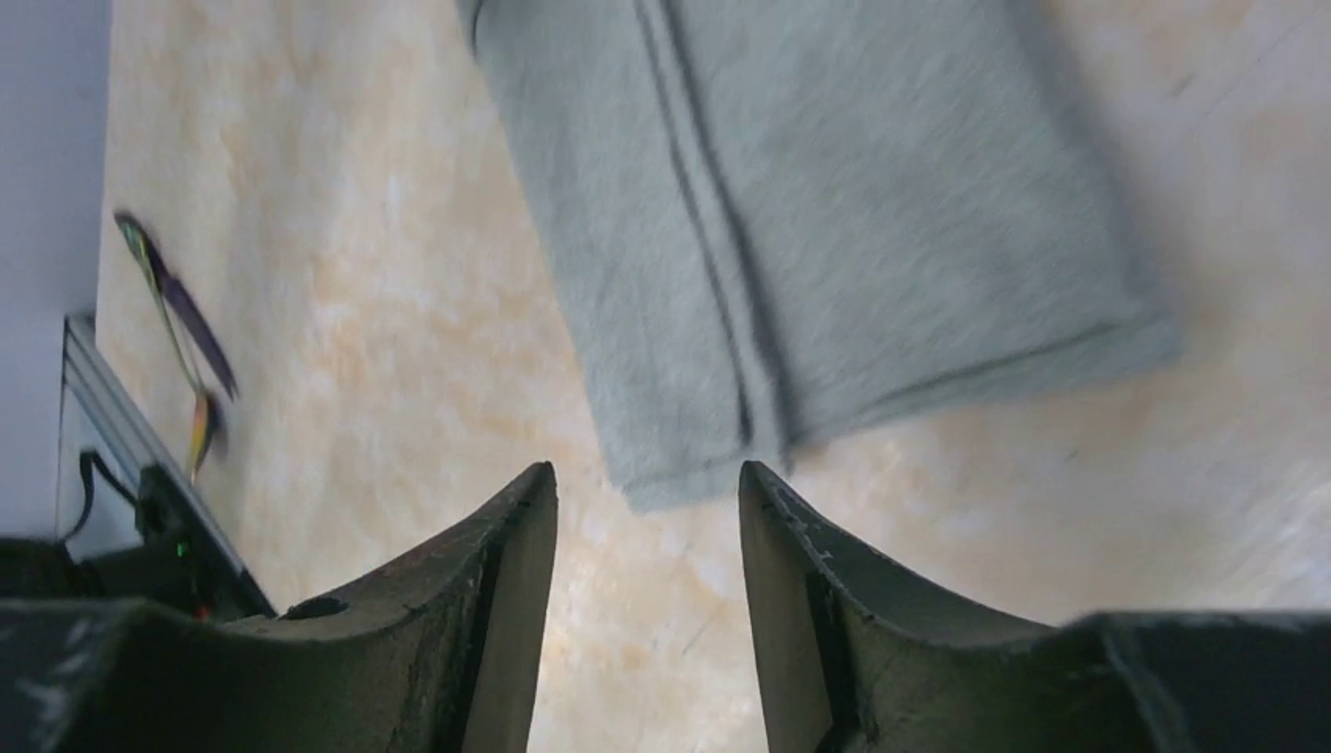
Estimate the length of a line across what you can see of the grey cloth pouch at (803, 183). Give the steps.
True size ≈ 18.1 cm
Opposite edges: (550, 258), (1078, 103)
Apparent size = √((1078 − 550)² + (258 − 103)²) = 550 px
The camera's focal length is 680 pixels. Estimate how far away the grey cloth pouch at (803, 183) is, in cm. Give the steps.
Distance = focal length × true size ÷ apparent size = 680 × 18.1 ÷ 550 = 22.4 cm
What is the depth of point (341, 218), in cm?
35.5
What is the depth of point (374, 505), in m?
0.371
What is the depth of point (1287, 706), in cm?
3.1
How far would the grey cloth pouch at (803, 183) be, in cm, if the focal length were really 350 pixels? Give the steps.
Distance = focal length × true size ÷ apparent size = 350 × 18.1 ÷ 550 = 11.5 cm
